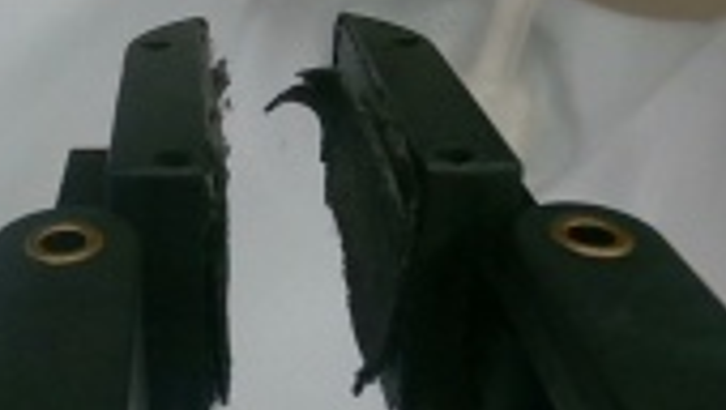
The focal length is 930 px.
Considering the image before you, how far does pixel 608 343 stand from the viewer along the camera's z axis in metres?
0.063

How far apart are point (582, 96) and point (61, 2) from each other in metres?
0.133

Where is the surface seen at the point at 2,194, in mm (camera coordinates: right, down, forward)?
(-83, -2, 204)

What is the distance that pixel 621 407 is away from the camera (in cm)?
5.8

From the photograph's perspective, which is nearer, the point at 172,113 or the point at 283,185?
the point at 172,113

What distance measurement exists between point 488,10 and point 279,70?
0.241 feet

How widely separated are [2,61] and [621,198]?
171 mm

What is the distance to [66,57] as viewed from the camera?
0.750 feet

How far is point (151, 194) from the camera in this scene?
8.2 centimetres

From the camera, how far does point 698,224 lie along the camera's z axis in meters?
0.275

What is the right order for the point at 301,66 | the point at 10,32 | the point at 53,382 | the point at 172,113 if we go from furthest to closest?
the point at 301,66 > the point at 10,32 > the point at 172,113 > the point at 53,382

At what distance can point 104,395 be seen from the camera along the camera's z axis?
0.200 ft

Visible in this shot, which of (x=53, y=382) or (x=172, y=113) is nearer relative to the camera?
(x=53, y=382)

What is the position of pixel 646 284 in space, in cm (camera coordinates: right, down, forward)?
(1.9, 0.5, 7.0)

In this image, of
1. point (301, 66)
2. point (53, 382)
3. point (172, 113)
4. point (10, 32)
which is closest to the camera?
point (53, 382)

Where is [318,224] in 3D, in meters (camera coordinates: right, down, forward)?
(-0.012, 0.004, 0.231)

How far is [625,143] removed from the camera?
0.282 meters

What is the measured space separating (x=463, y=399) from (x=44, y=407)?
0.040m

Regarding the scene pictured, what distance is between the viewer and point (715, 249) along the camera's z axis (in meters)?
0.272

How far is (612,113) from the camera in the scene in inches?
8.75

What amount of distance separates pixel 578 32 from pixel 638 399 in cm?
14.4
